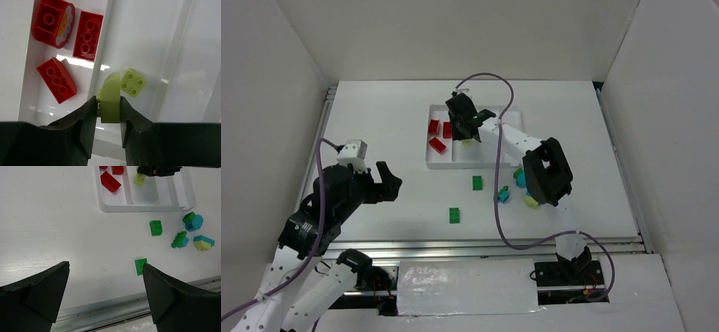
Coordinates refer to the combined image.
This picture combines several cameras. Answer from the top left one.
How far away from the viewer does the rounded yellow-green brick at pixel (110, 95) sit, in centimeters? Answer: 13.1
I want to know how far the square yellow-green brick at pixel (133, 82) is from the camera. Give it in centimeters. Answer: 19.1
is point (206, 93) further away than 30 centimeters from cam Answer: Nope.
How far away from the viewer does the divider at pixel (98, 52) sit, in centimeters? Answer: 18.4
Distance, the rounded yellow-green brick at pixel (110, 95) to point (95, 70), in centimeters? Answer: 8.1
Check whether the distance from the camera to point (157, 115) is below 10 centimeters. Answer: Nope.
